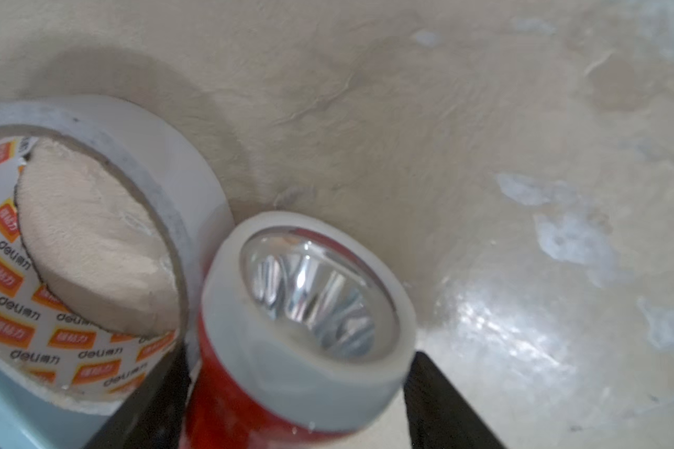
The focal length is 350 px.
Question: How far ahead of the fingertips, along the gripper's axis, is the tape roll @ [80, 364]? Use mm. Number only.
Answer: 16

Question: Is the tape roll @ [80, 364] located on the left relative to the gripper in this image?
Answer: yes

